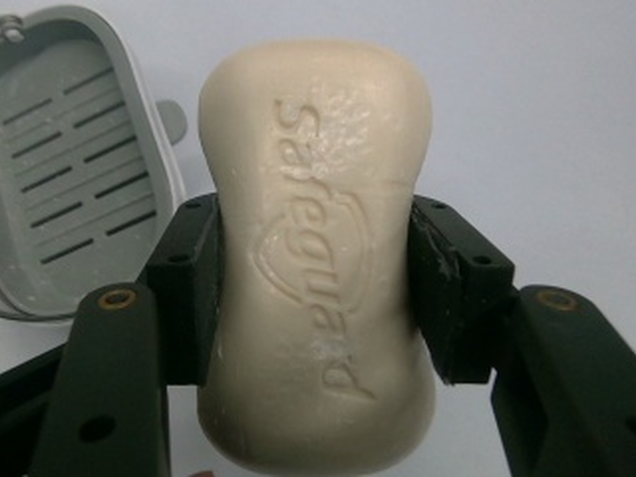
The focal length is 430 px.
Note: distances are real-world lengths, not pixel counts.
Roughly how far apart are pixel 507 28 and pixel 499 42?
0.010 metres

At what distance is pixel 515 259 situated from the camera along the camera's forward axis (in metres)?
0.222

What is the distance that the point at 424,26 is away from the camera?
24.0cm

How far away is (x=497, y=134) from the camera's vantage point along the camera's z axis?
233 millimetres

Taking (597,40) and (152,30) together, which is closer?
(152,30)

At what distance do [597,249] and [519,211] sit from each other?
4.4 cm

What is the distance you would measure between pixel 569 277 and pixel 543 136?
7.5 centimetres

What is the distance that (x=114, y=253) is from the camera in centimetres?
16.9

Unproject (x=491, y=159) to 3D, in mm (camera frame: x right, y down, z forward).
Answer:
(89, -41, 230)

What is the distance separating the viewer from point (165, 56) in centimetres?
21.6

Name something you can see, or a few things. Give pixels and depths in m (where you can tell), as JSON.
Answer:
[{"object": "pale blue worktop", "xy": [559, 120], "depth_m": 0.240}, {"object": "grey soap dish", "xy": [36, 169]}]

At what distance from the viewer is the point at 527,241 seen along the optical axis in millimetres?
225

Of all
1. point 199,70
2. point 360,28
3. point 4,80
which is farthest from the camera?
point 360,28

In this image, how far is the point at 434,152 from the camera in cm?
22.6

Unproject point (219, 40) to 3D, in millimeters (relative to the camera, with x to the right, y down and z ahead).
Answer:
(-51, -103, 221)

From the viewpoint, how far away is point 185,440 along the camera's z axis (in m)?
0.182

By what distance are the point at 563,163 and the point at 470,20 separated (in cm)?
9.3

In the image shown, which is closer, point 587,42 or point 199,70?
point 199,70
